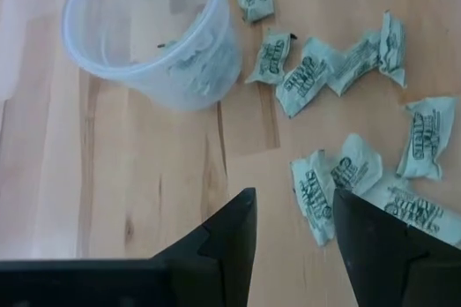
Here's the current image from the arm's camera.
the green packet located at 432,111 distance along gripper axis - 9.0 cm
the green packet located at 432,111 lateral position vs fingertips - right by 9.8 cm
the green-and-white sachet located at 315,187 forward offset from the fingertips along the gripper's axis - 6.9 cm
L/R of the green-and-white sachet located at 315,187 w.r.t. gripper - right
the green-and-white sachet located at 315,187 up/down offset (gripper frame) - down by 2.8 cm
